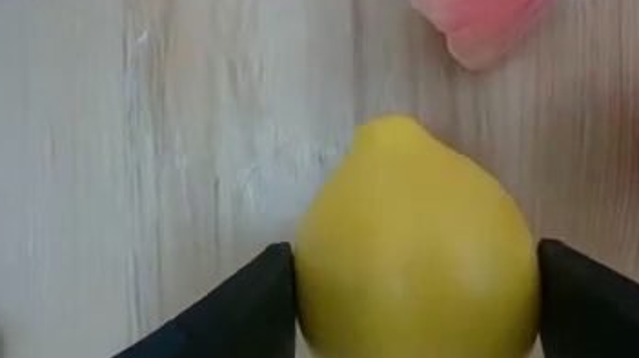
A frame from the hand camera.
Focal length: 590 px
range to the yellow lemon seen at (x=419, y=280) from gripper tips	0.8 inches
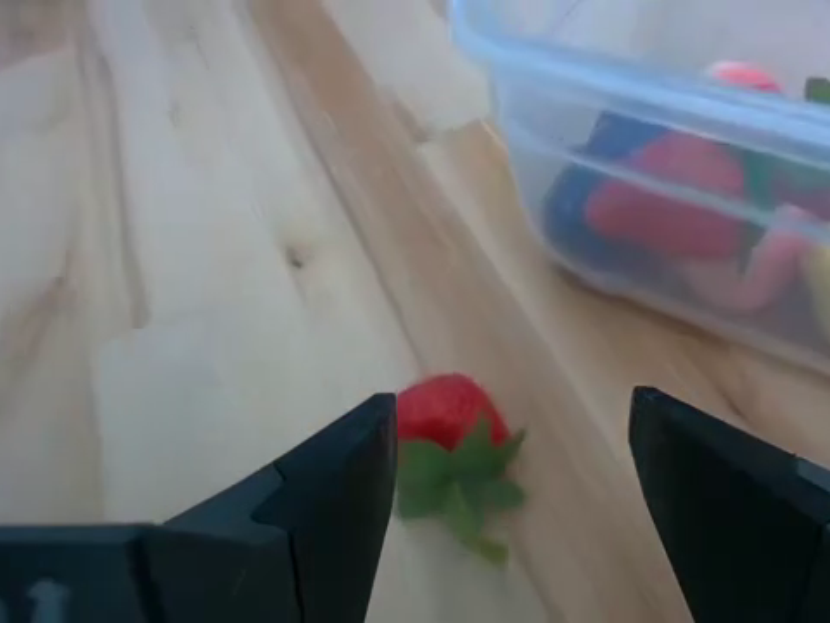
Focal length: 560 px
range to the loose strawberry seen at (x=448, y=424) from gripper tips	0.6 inches
